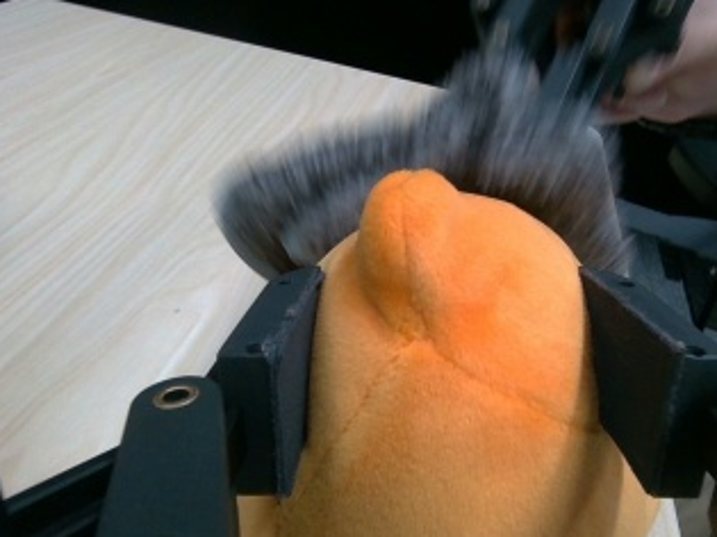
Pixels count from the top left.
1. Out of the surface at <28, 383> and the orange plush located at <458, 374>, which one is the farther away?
surface at <28, 383>
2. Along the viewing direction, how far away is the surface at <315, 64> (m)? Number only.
0.491
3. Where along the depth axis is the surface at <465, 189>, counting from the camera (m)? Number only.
0.133
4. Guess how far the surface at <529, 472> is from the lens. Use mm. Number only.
69
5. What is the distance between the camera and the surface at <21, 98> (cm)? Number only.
38.6
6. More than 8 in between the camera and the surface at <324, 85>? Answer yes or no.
Yes.
